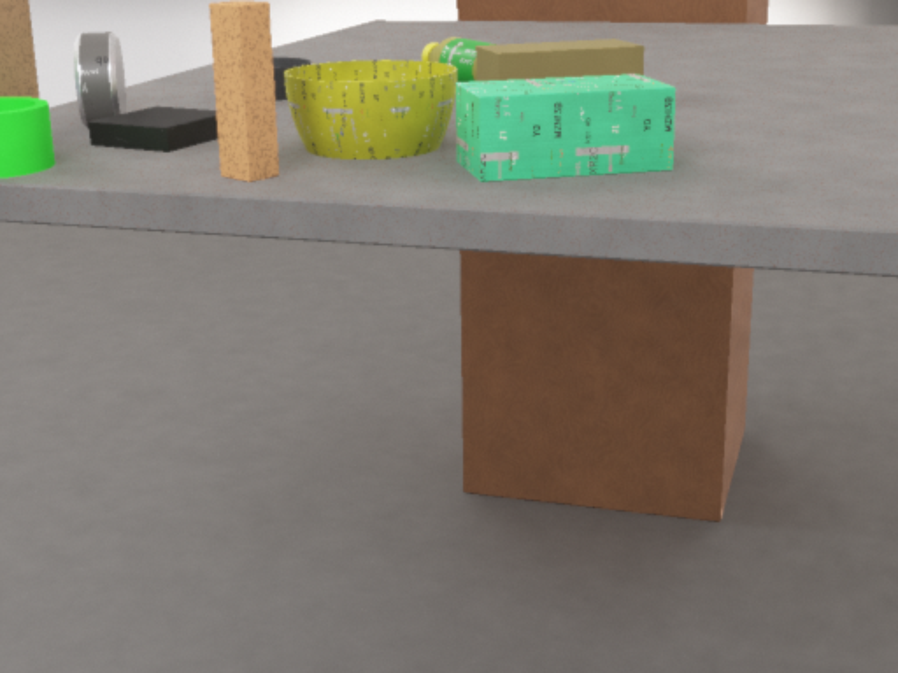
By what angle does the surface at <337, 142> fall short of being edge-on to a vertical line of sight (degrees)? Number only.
21

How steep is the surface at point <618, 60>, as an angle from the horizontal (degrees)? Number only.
90

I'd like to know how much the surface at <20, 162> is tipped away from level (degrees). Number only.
90

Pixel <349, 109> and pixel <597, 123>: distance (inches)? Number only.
8

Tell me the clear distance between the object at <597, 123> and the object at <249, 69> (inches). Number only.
5

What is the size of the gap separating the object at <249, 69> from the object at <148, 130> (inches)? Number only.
4

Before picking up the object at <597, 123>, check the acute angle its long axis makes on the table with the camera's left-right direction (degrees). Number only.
12

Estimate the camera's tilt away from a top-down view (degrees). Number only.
72

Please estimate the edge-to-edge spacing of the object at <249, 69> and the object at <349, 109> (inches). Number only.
2

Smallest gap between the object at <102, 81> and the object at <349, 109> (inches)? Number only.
7

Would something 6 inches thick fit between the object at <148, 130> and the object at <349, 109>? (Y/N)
N

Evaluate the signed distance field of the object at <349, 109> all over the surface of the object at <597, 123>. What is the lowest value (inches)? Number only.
1

